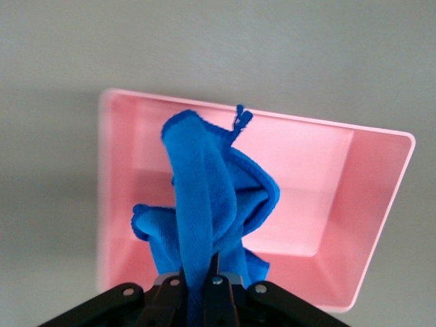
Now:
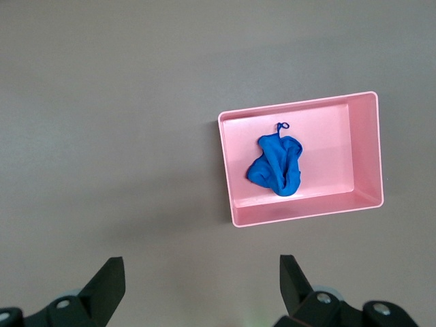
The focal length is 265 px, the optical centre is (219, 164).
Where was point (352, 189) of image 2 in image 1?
[313, 254]
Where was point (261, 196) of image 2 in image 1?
hidden
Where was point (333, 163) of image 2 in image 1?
[299, 212]
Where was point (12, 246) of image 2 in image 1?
out of view
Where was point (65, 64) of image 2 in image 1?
out of view
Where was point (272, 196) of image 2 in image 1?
hidden
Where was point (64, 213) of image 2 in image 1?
out of view
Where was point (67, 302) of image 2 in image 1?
on the gripper
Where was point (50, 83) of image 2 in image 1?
out of view
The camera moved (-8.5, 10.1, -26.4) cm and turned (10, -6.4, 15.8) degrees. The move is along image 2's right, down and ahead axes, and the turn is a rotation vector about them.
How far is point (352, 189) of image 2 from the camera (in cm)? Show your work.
Same point in image 1: (313, 254)
Lens distortion: small
Without the rotation = (313, 254) rotated by (-10, 6.4, -15.8) degrees = (387, 277)
Disparity in y = 277 - 189 = 88 px
Pixels from centre = 277 - 164 = 113 px
Depth = (focal length * move down - pixels from centre * move ahead) / disparity = (265 * 10.1 - 113 * (-26.4)) / 88 = (2676.5 - (-2983.2)) / 88 = 5659.7 / 88 = 64.3 cm
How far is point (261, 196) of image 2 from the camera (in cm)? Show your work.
Same point in image 1: hidden, so can't triangulate
Estimated depth ≈ 64.4 cm
